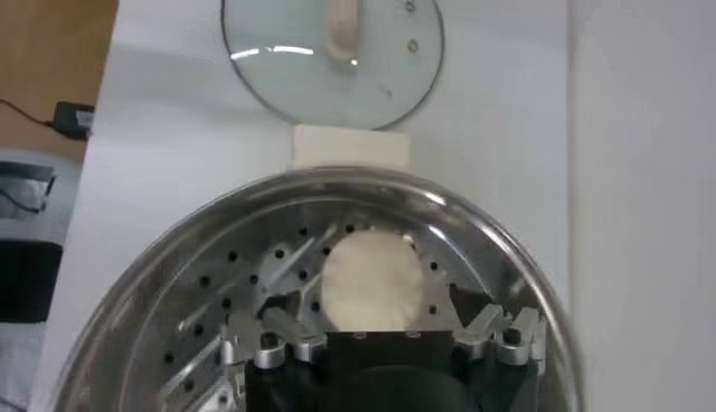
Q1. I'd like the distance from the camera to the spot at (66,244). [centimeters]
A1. 37.6 cm.

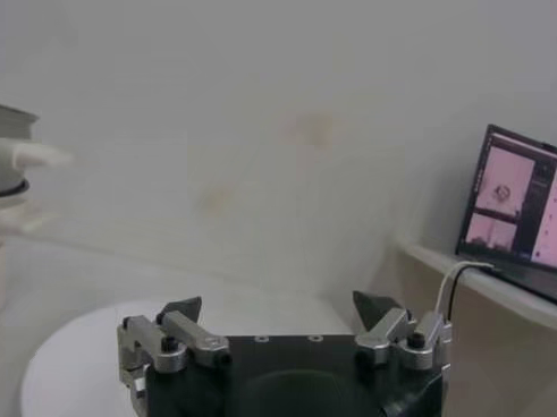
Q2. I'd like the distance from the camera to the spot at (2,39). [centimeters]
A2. 61.0 cm.

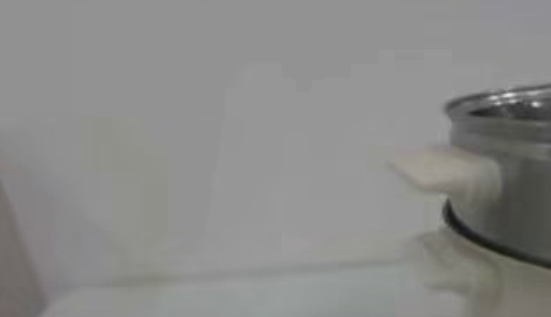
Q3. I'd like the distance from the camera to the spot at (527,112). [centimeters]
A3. 46.5 cm.

